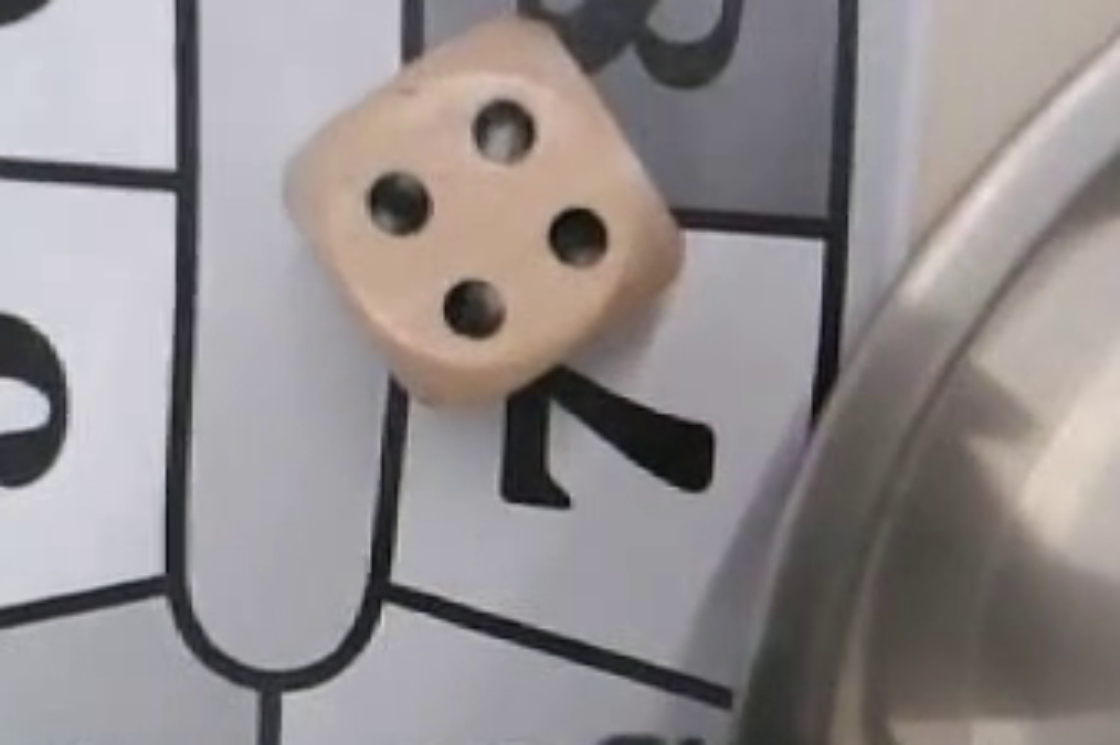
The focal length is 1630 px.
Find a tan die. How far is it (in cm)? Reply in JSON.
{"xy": [478, 206], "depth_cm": 14.5}
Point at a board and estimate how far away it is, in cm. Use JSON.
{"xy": [183, 670], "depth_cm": 17.8}
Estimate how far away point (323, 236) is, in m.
0.145
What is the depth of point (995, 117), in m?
0.176
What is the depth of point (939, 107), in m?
0.175
